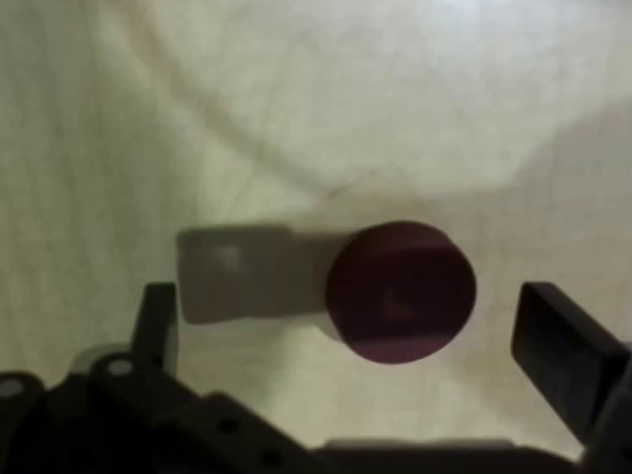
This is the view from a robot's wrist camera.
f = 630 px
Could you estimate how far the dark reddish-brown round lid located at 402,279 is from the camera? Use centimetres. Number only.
16.2
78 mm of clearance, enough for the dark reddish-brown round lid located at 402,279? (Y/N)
Y
